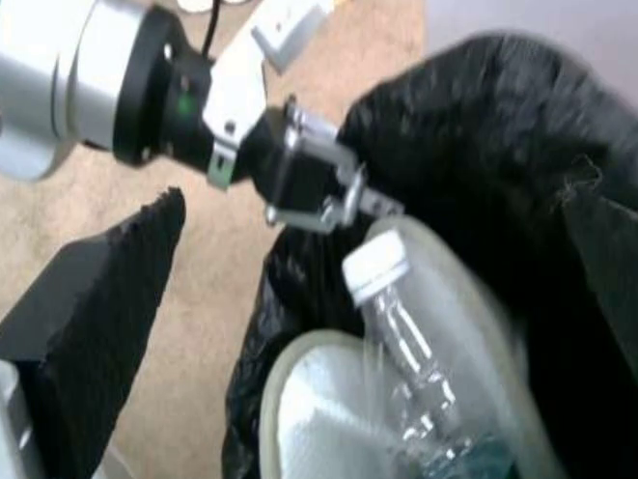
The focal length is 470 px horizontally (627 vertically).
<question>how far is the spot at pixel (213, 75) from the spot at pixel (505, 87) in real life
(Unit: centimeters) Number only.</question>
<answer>14.5</answer>
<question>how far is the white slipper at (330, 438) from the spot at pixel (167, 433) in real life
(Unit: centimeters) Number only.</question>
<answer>46.3</answer>
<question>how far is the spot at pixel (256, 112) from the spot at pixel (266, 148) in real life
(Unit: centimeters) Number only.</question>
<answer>1.6</answer>
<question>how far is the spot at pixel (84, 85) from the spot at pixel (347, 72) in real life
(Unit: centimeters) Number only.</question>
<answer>84.8</answer>
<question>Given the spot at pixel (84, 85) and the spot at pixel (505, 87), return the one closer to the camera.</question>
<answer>spot at pixel (505, 87)</answer>
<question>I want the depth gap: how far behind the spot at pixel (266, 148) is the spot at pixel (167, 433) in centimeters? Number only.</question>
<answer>40.5</answer>
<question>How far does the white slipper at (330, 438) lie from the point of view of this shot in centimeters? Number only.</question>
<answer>25.5</answer>
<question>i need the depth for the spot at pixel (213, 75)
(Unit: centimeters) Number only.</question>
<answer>24.6</answer>
